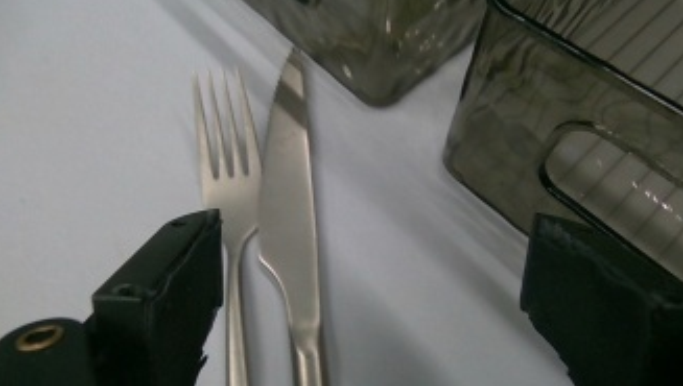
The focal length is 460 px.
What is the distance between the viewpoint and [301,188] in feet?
0.560

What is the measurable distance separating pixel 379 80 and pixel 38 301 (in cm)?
14.7

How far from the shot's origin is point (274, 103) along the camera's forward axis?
0.187 m

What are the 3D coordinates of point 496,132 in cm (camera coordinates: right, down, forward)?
(4.7, -1.8, 14.0)

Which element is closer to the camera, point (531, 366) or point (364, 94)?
point (531, 366)

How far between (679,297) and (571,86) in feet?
0.196

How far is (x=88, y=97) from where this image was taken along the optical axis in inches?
7.75

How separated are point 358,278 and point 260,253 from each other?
1.41 inches

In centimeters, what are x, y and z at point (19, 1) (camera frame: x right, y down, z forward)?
(-16.5, -9.9, 22.8)

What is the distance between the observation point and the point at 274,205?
168mm

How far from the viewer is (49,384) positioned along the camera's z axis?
0.052 meters

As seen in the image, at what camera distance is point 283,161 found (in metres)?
0.176

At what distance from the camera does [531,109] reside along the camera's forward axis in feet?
0.405

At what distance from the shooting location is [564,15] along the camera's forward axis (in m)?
0.179

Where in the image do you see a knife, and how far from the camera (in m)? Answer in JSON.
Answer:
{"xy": [289, 195], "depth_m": 0.169}

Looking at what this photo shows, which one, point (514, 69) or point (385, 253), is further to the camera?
point (385, 253)

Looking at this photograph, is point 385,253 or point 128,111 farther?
point 128,111

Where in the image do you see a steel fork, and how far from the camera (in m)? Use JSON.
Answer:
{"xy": [226, 151], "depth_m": 0.181}

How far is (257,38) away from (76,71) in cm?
8.4
